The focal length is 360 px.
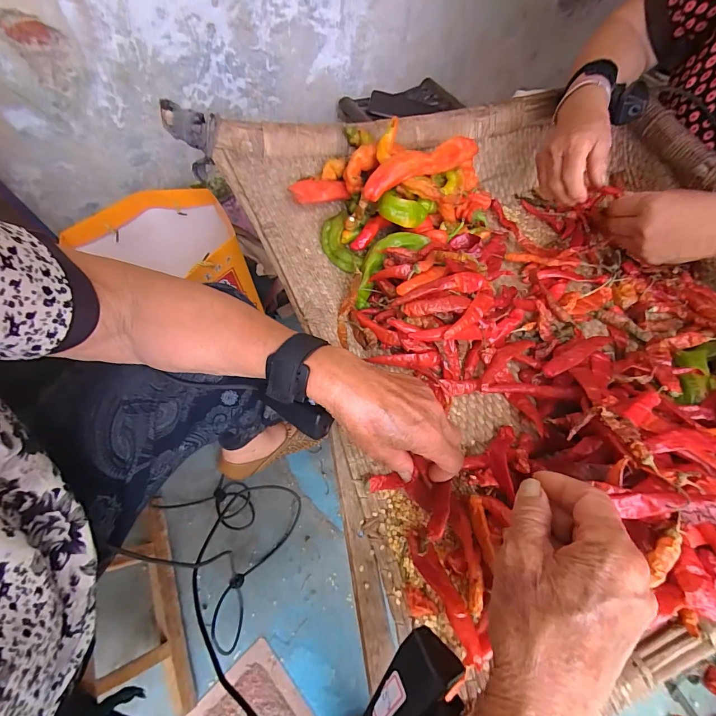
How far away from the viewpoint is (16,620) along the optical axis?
0.220m

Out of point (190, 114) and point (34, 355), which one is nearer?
point (34, 355)

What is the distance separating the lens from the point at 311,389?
0.271 m

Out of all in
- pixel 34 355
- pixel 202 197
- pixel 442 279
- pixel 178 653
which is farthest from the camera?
pixel 202 197

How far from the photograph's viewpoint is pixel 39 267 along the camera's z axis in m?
0.222

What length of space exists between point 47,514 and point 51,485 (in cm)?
2.3

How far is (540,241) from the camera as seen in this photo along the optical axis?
0.520 meters

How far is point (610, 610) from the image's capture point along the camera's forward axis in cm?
15.9

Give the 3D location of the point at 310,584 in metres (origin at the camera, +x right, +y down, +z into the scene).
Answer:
(-0.084, 0.397, 0.632)

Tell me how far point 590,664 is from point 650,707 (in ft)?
2.304

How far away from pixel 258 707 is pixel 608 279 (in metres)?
0.792

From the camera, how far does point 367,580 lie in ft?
0.955

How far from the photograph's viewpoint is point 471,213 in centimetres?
49.4

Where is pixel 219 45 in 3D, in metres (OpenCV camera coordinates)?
(-0.246, -0.557, 0.640)

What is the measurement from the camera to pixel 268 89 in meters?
0.743

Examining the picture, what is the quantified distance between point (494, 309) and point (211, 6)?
2.232 ft

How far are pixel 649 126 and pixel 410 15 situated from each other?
24.25 inches

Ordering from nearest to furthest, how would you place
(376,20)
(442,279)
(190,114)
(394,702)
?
(394,702) < (442,279) < (190,114) < (376,20)

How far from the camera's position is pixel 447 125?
1.623 feet

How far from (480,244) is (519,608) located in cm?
39.6

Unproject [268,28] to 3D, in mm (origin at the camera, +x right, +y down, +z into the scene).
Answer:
(-168, -619, 676)

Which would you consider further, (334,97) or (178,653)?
(334,97)

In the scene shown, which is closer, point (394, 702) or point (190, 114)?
point (394, 702)
